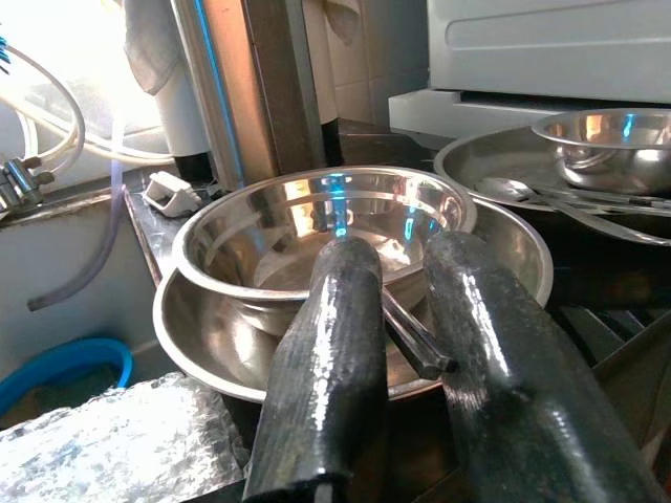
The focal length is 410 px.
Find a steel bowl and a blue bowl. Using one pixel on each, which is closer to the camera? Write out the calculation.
Steel bowl: at (250, 248), depth ≈ 22.0 cm
Blue bowl: at (61, 364), depth ≈ 48.5 cm
Compare the depths: 22.0 < 48.5
Closer: steel bowl
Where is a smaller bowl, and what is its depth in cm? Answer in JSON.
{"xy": [615, 149], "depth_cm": 23.9}
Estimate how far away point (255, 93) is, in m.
0.340
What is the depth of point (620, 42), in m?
0.343
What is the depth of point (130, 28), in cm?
37.1
